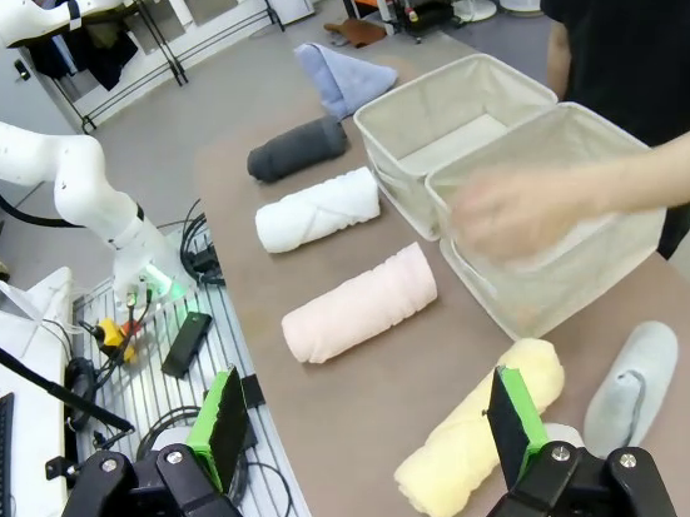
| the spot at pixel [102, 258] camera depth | 2557mm |
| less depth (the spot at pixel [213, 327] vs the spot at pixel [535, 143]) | The spot at pixel [535, 143] |
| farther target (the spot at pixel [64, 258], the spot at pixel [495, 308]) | The spot at pixel [64, 258] |
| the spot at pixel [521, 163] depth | 641mm |
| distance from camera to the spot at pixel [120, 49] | 3517mm |
